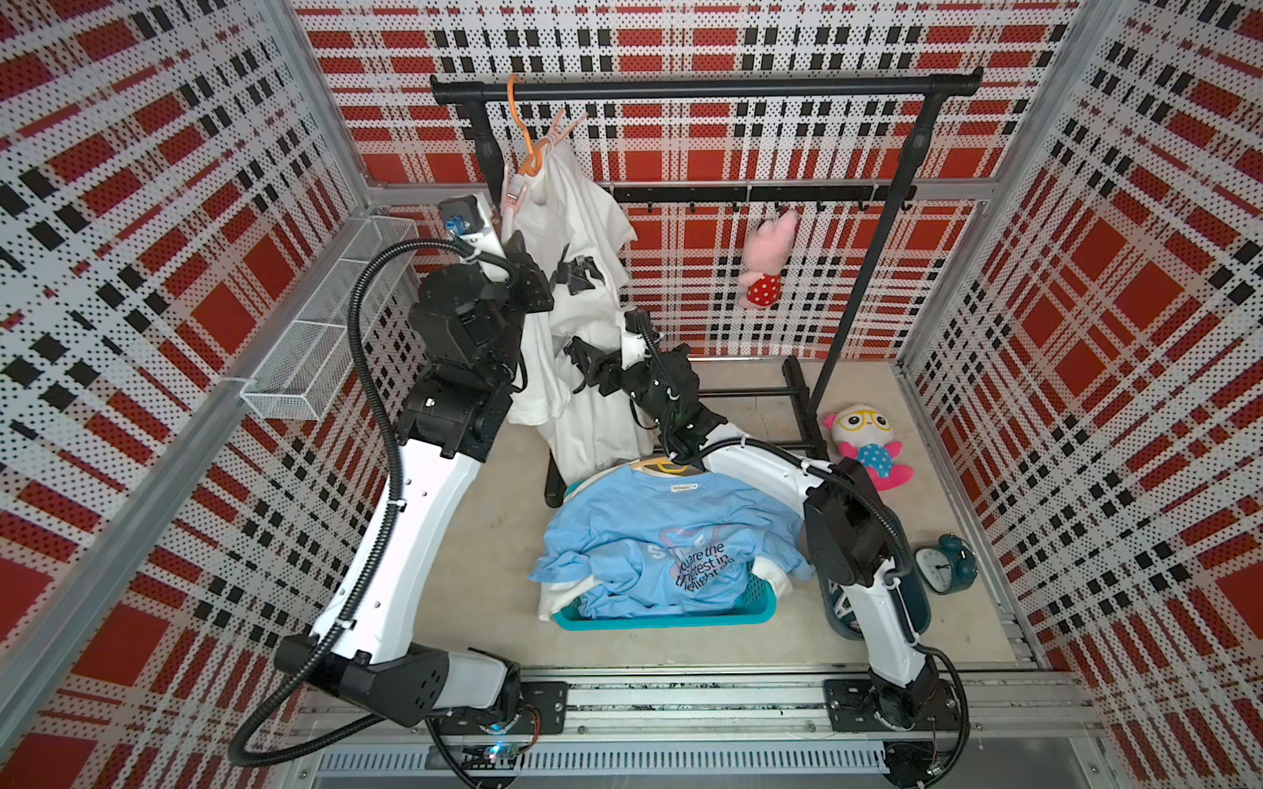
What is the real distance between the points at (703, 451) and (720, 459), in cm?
2.7
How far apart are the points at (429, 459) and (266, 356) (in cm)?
41.8
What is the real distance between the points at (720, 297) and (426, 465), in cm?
86.4
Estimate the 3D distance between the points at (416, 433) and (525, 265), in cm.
20.6
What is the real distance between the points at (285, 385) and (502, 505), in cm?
43.5
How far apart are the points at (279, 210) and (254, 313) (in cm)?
17.1
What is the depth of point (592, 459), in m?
0.947
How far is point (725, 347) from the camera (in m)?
1.277
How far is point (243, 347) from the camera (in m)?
0.657
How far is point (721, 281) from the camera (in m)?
1.116
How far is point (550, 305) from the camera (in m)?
0.553
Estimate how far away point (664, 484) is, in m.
0.890
